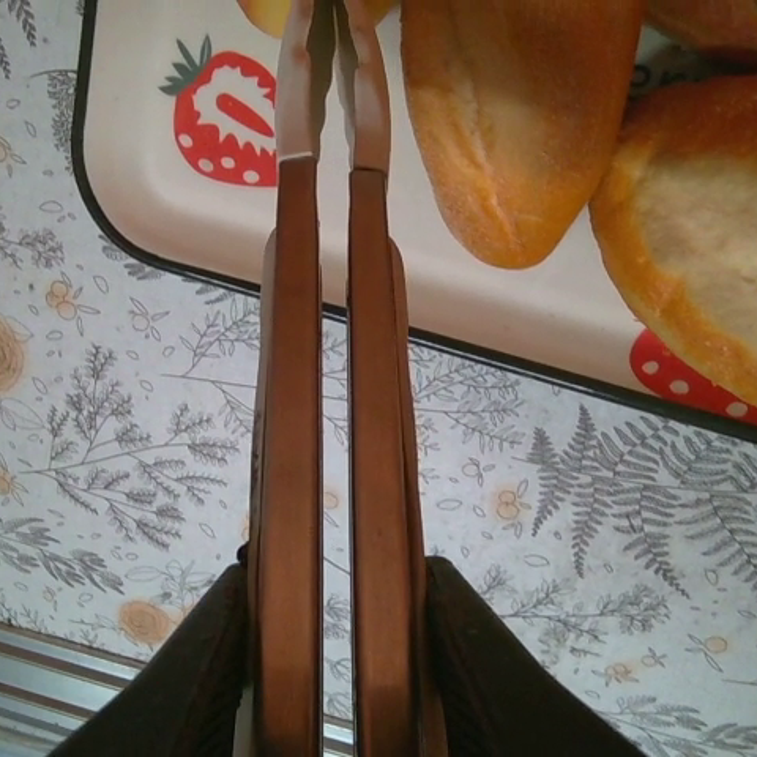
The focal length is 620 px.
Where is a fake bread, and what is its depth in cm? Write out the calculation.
Location: (707, 205)
Edge pixels: (707, 81), (707, 377)
Size in pixels = 377 − 81 = 296 px
True size ≈ 8.8 cm
Distance from the camera = focal length × true size ÷ size in pixels = 620 × 8.8 ÷ 296 = 18.4 cm
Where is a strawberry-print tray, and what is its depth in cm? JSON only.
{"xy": [174, 106], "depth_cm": 23.7}
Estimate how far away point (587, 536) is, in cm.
25.7
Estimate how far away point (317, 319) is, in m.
0.090
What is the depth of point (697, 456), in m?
0.238
